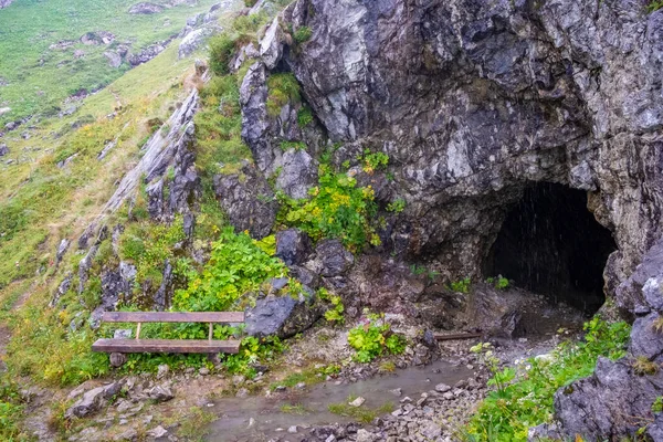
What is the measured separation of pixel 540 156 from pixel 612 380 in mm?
7371

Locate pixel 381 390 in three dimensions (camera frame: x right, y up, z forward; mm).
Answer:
(998, -3367, 9305)

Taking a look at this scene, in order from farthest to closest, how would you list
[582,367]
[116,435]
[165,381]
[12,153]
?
[12,153], [165,381], [116,435], [582,367]

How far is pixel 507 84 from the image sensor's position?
36.0ft

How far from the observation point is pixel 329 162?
44.9 feet

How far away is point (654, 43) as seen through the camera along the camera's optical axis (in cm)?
802

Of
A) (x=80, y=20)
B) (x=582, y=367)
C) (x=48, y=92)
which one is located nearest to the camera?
(x=582, y=367)

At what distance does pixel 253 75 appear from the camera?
13750 mm

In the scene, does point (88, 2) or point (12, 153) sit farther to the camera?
point (88, 2)

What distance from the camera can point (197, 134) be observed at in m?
13.5

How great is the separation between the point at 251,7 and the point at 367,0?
6.05 m

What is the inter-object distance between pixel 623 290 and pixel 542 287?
9.30 metres

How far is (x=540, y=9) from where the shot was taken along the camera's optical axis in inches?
382

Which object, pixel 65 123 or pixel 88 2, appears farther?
pixel 88 2

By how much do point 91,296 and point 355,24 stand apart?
393 inches

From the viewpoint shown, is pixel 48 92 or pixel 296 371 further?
pixel 48 92

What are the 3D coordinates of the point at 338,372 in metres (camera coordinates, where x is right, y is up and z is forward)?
(0.15, -3.27, 10.09)

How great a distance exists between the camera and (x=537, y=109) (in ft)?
36.5

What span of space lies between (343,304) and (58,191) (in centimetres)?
1535

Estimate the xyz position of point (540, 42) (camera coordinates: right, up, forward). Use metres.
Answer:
(4.53, 3.86, 10.13)

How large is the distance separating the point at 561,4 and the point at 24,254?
758 inches

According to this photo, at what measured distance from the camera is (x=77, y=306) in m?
12.3

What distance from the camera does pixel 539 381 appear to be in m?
6.86
